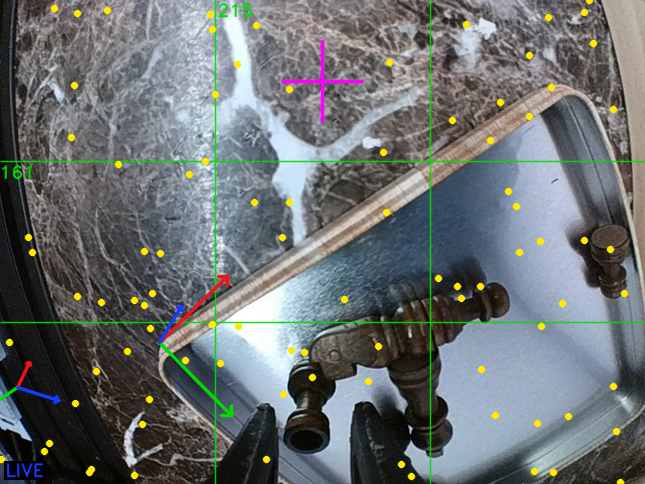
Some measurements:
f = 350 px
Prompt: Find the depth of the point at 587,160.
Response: The depth is 9.0 centimeters.

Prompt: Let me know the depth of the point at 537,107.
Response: Roughly 7.8 centimeters from the viewpoint.

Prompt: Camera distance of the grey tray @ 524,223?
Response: The grey tray @ 524,223 sits about 10.0 centimeters away.

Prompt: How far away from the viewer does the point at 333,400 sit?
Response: Maybe 12.3 centimeters.

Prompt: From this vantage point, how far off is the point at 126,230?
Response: About 10.9 centimeters from the camera.

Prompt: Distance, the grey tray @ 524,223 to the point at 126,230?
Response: About 13.5 centimeters.

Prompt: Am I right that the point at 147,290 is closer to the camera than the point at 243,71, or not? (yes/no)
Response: no

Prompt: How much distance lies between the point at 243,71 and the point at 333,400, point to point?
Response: Best guess: 11.9 centimeters.

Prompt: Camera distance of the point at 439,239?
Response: Its depth is about 10.3 centimeters.

